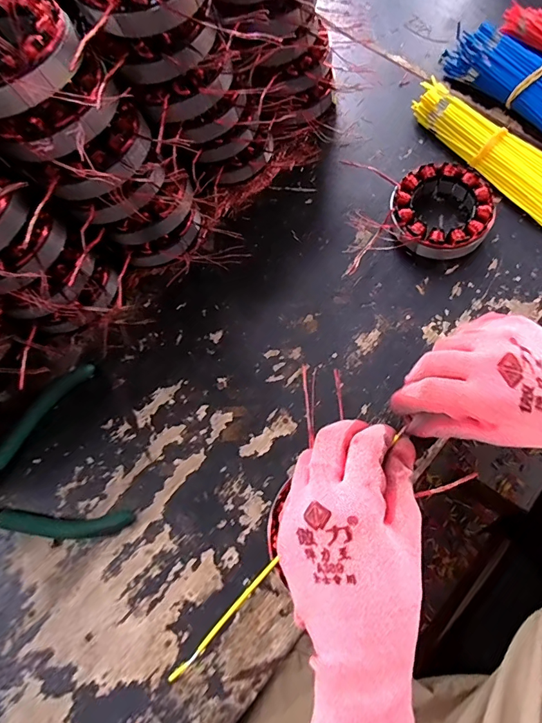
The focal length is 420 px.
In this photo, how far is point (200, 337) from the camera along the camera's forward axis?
372mm

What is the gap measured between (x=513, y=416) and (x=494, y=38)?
1.294 ft

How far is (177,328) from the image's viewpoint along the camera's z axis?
379 millimetres

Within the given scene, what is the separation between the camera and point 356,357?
34.0 cm

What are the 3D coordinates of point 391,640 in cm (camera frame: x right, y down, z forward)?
(6.1, 13.3, 21.9)

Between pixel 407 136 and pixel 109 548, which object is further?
pixel 407 136

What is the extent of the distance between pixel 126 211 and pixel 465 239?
0.890 ft

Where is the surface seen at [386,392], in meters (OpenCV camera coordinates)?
(0.093, 0.022, 0.327)

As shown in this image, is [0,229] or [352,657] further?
[0,229]

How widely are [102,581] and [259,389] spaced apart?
167 mm

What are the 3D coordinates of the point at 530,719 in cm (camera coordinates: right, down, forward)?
(19.6, 26.3, 33.0)

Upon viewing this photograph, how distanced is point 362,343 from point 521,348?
136 mm

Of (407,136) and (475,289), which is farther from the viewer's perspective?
(407,136)

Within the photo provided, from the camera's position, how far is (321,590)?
23.5cm

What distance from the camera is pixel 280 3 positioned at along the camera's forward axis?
29.4 cm

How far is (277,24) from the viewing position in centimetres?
30.5

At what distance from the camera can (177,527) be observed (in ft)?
1.09

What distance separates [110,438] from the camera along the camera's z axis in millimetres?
362

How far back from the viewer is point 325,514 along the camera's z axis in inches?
9.16

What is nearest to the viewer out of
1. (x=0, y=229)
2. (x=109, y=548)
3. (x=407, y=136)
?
(x=0, y=229)

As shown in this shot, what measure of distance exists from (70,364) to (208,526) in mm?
181

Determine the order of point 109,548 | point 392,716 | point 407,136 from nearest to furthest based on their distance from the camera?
point 392,716 → point 109,548 → point 407,136

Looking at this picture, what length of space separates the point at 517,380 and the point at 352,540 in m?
0.12
